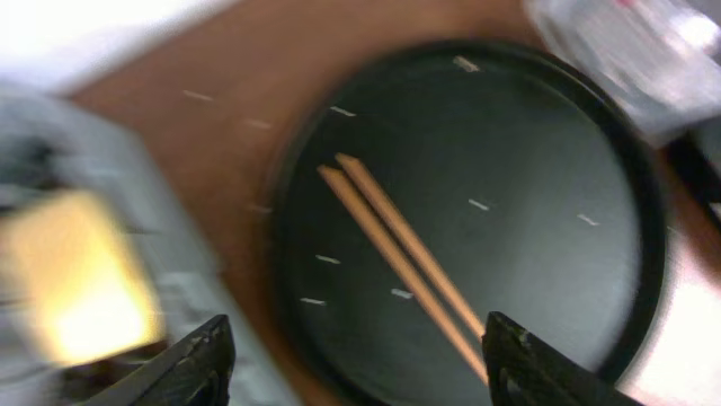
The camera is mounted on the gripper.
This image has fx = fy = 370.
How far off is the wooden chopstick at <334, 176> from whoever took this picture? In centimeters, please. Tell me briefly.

Roughly 34 centimetres from the viewpoint.

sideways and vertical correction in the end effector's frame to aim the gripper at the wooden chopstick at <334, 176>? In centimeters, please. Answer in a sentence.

The gripper should go 3 centimetres to the left and 5 centimetres down.

